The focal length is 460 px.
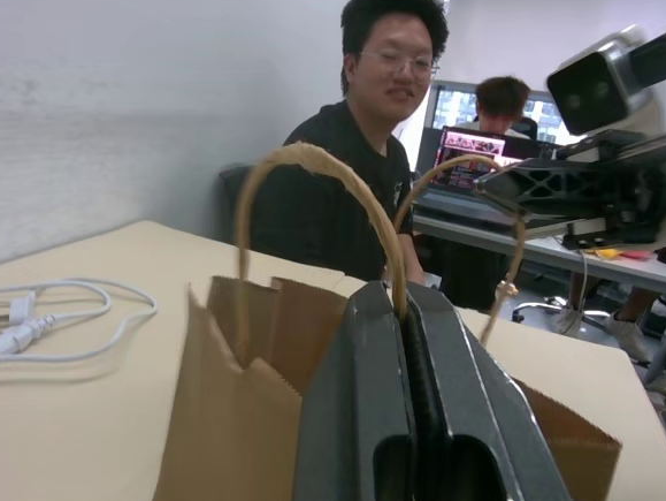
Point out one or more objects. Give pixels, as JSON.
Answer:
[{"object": "person", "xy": [369, 180]}]

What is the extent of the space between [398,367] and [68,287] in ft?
2.053

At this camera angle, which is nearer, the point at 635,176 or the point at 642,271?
the point at 635,176

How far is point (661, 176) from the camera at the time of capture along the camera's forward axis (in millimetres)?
228

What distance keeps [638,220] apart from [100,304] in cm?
55.3

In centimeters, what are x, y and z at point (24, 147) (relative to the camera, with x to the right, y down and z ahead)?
(-44.4, -14.8, 65.5)

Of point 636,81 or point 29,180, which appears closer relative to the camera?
point 636,81

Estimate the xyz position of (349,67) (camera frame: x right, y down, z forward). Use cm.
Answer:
(3.1, -35.8, 88.9)

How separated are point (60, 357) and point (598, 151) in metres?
0.482

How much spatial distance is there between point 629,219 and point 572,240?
3.1cm

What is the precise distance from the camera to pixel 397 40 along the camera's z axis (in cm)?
83.8

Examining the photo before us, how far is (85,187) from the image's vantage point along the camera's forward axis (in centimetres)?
75.9

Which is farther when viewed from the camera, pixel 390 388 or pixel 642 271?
pixel 642 271

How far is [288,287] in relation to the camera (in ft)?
0.819

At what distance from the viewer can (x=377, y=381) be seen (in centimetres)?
6.2

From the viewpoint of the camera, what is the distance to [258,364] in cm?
15.7

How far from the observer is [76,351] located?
45.6cm

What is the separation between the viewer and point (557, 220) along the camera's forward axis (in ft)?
0.835
